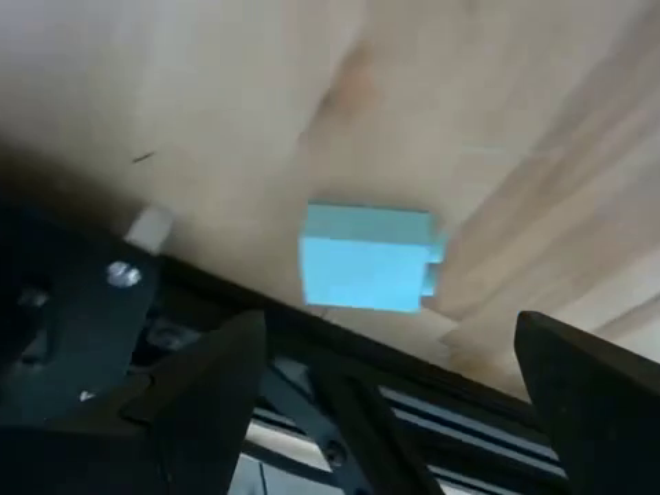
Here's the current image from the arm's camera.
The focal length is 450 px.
### how far do the fingers have to go forward to get to the light blue brick at pixel 369,257
Answer in cm. A rough figure will do. Digits only.
3

### Gripper pointing at the light blue brick at pixel 369,257 with under 2 centimetres of offset from its axis?
yes

